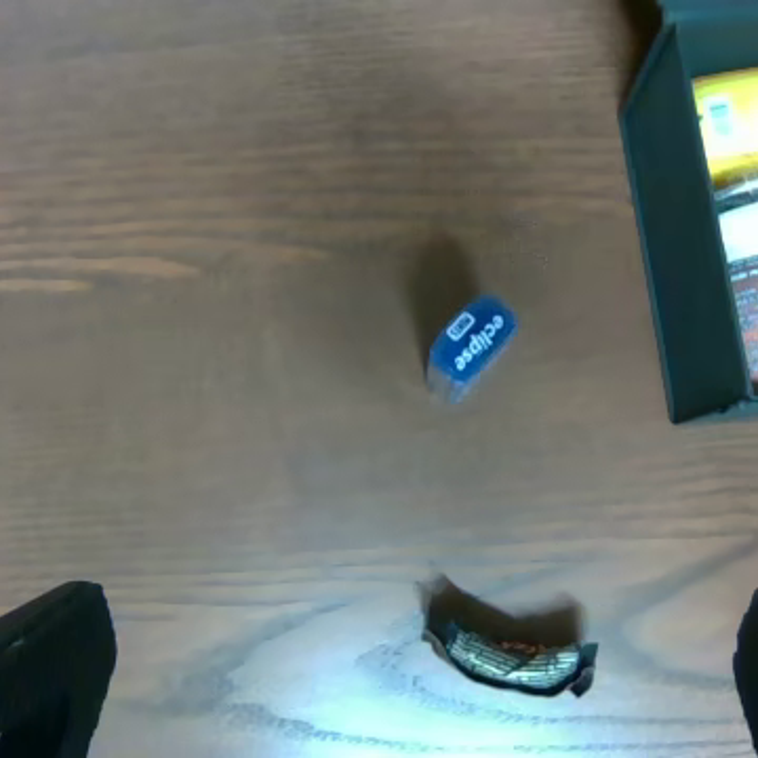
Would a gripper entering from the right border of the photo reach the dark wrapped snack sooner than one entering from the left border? yes
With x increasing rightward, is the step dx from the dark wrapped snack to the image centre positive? no
